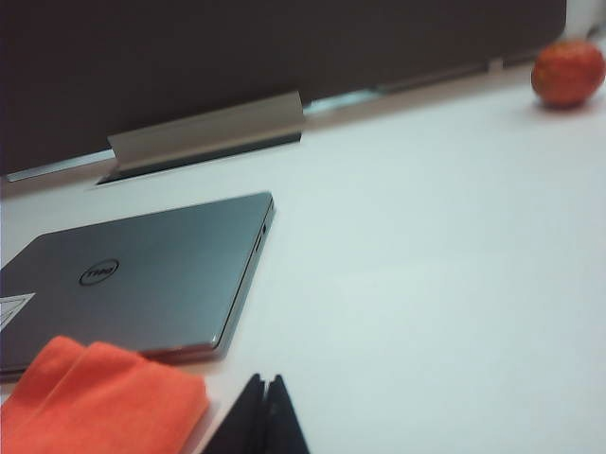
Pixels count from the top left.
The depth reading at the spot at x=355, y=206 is 45.0 cm.
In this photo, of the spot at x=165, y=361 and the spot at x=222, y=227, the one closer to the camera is the spot at x=165, y=361.
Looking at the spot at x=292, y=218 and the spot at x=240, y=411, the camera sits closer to the spot at x=240, y=411.
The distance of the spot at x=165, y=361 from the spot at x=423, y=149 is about 37.6 cm.
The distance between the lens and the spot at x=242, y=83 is 75.4 cm.
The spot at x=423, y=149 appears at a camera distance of 52.7 cm.
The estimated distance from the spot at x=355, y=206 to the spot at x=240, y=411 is 37.5 cm.
